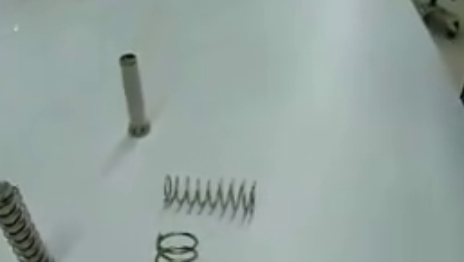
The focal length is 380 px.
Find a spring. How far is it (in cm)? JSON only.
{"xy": [183, 192], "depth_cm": 22.4}
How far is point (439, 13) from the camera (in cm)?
252.5
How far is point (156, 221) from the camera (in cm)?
20.8
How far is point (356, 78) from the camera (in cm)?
31.9
